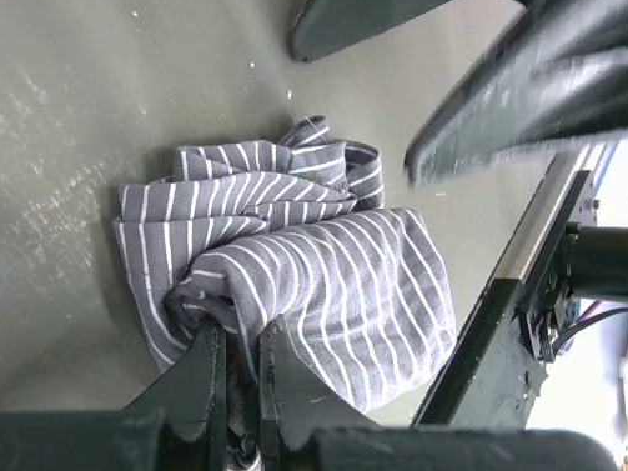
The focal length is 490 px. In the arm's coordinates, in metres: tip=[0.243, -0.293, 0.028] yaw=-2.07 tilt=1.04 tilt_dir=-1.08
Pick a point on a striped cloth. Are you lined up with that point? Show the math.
Striped cloth: at (259, 233)
Spot straight below the gripper: (207, 319)
Gap right in the picture ≈ 0.004 m
Gap up in the picture ≈ 0.028 m
Picture right, in the arm's axes = (cos(yaw), sin(yaw)) = (cos(-2.07), sin(-2.07)) = (-0.479, -0.878)
Picture up, in the arm's axes = (-sin(yaw), cos(yaw)) = (0.878, -0.479)
Move = gap right × picture right + gap up × picture up = 0.004 × (-0.479, -0.878) + 0.028 × (0.878, -0.479) = (0.023, -0.017) m
Goal = tip + move = (0.243, -0.293) + (0.023, -0.017) = (0.266, -0.310) m
Length of the move = √(0.023² + (-0.017)²) = 0.029 m
Lined up (within 0.02 m)? 0.029 ≥ 0.02, so no
